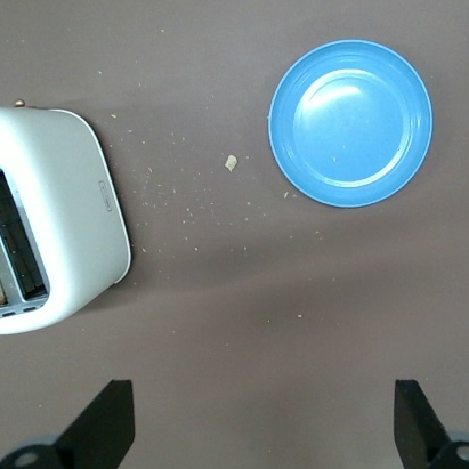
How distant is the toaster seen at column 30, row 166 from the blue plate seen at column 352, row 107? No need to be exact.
Close to 14in.

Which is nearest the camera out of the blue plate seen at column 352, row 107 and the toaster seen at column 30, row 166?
The toaster, it seems.

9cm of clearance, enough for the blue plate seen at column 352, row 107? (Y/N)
N

